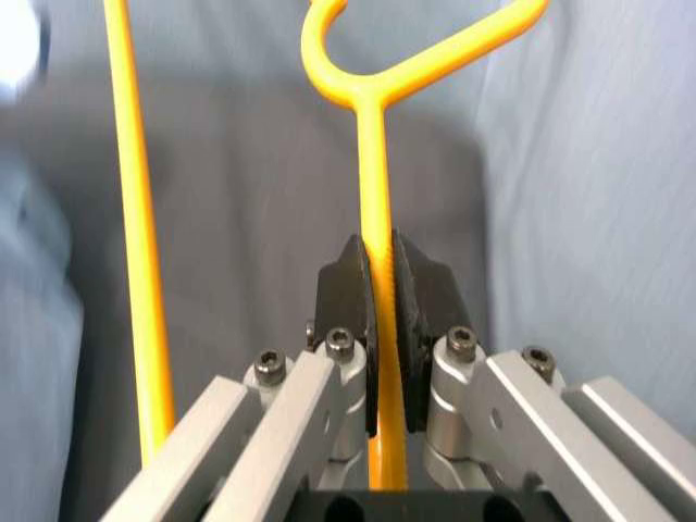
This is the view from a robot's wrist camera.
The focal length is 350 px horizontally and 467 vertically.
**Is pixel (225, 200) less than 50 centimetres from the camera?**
yes

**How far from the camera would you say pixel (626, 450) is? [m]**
0.064 metres

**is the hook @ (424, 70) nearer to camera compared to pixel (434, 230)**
yes

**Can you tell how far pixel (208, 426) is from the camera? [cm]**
6.7 centimetres

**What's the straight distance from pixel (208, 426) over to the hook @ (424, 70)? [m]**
0.126 metres

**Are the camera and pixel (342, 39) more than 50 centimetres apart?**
no

